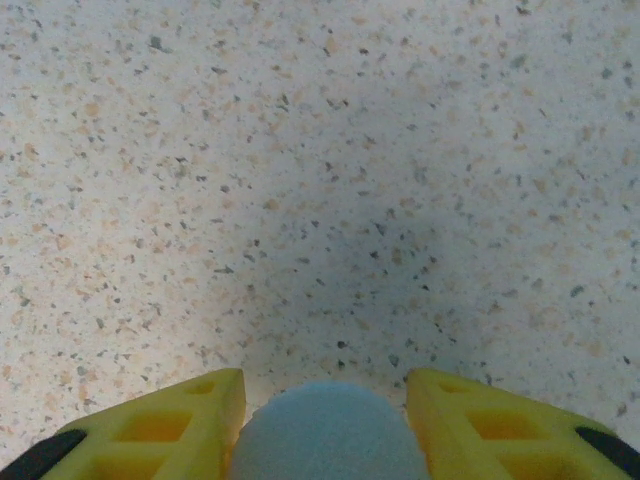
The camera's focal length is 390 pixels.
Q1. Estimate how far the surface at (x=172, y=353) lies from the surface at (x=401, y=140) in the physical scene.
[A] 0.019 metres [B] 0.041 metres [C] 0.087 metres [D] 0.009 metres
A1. [C]

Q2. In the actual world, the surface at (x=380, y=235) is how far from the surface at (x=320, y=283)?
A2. 0.020 metres.

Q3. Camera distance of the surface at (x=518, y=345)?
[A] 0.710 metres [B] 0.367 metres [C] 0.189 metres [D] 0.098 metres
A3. [D]

